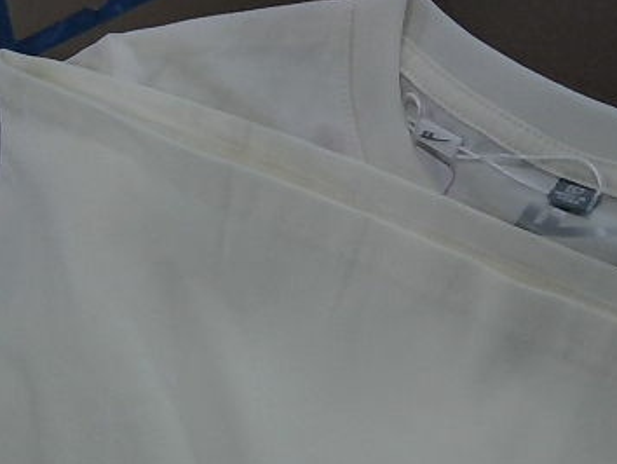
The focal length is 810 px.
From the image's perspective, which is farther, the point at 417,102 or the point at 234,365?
the point at 234,365

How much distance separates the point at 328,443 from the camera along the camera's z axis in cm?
30.3

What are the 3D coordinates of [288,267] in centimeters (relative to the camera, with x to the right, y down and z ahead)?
(-0.7, 1.3, 30.6)

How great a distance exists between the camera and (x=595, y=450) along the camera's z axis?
0.864 ft

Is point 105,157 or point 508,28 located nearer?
point 508,28

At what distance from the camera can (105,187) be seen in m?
0.340

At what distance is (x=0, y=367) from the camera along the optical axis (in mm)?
367

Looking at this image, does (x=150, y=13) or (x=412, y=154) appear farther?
(x=150, y=13)

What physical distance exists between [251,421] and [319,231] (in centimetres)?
7.8

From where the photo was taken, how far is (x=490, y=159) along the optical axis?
0.275 meters

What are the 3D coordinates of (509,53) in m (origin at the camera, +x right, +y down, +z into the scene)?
(0.071, -0.063, 0.279)

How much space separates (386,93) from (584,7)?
0.075 m

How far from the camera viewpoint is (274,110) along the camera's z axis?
311 mm

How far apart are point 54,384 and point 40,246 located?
59mm

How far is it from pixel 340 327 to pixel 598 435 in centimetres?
9.6

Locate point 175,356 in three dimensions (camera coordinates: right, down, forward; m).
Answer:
(-0.053, 0.049, 0.330)

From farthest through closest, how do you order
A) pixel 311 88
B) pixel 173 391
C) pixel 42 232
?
1. pixel 42 232
2. pixel 173 391
3. pixel 311 88

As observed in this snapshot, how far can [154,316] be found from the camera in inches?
13.14

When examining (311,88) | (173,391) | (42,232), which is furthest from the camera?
(42,232)

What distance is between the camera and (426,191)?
28.1 centimetres

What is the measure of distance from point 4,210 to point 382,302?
18.3 centimetres

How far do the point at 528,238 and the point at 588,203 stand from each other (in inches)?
0.89

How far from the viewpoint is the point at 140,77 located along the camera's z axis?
1.098 ft
